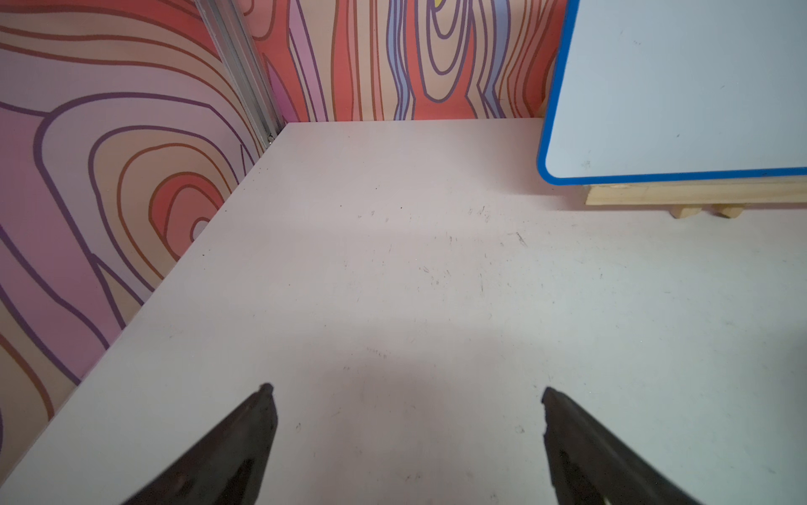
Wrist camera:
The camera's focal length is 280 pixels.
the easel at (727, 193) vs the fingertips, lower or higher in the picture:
higher
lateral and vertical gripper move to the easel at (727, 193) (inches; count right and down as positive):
[9.0, -1.2]
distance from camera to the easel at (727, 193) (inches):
7.8
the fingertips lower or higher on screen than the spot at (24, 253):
lower
